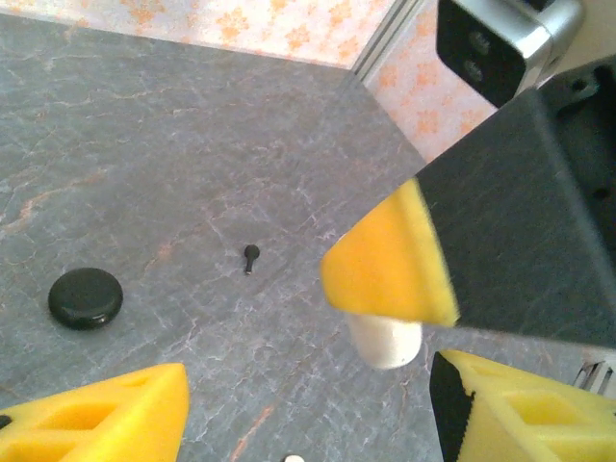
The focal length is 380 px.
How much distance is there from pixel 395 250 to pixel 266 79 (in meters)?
0.60

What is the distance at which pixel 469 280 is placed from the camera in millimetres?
83

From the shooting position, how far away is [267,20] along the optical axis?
0.63 metres

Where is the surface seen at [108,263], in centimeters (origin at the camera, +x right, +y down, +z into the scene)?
(-16.5, 2.7, 31.9)

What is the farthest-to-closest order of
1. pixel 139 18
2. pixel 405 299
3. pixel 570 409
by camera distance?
pixel 139 18 > pixel 405 299 > pixel 570 409

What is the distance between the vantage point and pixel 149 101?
0.46m

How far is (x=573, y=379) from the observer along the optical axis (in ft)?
1.83

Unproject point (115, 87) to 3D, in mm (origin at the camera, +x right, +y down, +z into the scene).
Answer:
(-222, -172, 445)

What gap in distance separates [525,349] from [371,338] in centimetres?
54.1

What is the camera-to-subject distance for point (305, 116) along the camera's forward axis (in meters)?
0.62

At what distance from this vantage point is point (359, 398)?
362 millimetres

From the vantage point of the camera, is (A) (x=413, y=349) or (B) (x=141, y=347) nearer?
(A) (x=413, y=349)

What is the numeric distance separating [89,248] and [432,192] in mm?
313

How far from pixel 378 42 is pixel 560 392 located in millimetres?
855

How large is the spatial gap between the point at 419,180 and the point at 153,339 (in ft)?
0.91

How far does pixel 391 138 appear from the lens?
72.8 centimetres

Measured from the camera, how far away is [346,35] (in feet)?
2.50

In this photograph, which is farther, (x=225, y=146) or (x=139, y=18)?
(x=139, y=18)

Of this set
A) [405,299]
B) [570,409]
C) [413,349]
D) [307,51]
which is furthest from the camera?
[307,51]

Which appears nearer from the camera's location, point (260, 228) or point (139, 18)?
point (260, 228)

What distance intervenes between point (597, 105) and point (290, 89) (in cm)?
60.8

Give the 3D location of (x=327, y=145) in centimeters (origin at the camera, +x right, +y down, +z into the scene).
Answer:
(3.9, -13.6, 59.8)

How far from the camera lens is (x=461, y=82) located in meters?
0.72
